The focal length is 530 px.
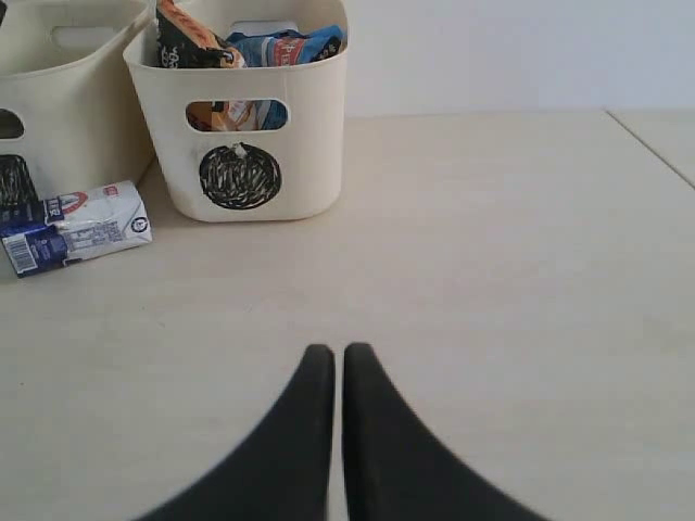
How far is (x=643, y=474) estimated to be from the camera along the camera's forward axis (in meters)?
0.28

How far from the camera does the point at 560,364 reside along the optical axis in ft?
1.12

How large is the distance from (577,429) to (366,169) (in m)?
0.33

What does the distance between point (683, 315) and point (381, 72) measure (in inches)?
15.98

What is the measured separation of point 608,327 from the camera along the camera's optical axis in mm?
368

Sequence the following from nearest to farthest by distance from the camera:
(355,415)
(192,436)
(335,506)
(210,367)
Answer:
(355,415) → (335,506) → (192,436) → (210,367)

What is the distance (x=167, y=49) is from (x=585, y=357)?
1.340ft

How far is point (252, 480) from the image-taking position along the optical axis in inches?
2.62

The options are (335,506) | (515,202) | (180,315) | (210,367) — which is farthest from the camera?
(515,202)

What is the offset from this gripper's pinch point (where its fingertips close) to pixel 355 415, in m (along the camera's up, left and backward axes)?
(0.003, -0.002, 0.033)

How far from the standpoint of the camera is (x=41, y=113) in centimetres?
40.4

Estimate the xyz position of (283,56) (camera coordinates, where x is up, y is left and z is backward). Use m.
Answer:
(0.169, 0.058, -0.505)

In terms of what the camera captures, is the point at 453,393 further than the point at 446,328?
No

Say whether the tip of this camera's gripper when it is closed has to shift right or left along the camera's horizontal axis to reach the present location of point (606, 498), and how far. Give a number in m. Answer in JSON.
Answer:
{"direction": "right", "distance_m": 0.132}

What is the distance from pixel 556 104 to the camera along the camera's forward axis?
65.8 cm

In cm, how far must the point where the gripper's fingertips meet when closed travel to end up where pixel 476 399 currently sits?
22.6

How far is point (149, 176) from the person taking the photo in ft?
1.82

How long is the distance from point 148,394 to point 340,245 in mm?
189

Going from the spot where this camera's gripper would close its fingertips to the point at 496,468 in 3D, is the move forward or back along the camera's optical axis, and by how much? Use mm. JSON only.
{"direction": "forward", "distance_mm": 167}

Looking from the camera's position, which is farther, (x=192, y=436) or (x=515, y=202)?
(x=515, y=202)

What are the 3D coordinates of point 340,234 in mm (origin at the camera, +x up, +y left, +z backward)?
(2, 5, -462)

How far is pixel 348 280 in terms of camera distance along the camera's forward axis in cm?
41.3

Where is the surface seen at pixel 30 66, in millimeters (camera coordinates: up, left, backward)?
(188, 347, -596)

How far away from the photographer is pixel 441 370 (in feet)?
1.11

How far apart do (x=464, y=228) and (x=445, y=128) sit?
207 mm

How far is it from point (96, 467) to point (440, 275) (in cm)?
26.0

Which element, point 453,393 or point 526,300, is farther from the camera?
point 526,300
